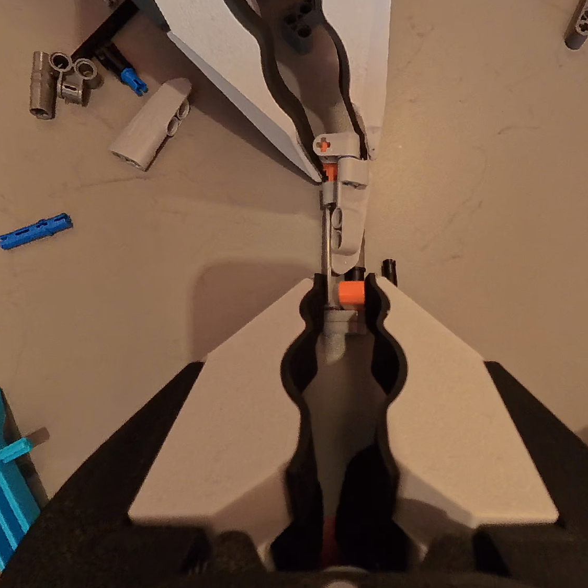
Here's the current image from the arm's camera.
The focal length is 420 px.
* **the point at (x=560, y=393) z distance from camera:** 14.2 centimetres
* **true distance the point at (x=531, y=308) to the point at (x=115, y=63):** 18.4 centimetres
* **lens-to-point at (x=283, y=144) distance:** 15.0 centimetres
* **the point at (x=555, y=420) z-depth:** 7.2 centimetres
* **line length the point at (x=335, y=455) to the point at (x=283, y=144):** 10.9 centimetres
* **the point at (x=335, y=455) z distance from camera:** 14.2 centimetres
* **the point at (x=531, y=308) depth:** 15.0 centimetres
